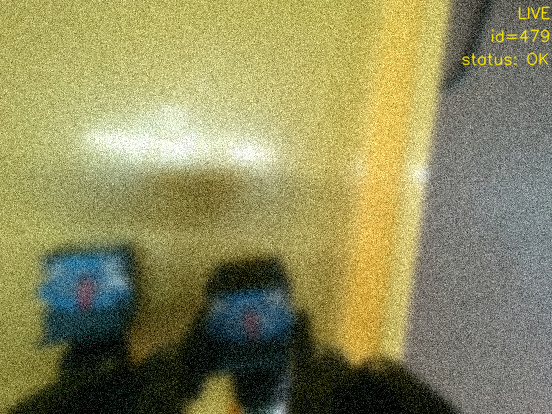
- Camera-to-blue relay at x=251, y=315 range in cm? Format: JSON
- {"result_cm": 13.5}
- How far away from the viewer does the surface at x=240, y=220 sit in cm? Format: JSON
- {"result_cm": 18.6}
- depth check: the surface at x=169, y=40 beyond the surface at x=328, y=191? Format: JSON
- {"result": false}
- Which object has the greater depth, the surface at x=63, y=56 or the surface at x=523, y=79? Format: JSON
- {"result": "surface at x=523, y=79"}
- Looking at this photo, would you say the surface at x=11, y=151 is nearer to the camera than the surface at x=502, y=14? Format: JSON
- {"result": true}
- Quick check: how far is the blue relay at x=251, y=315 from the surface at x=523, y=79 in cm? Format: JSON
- {"result_cm": 23.4}
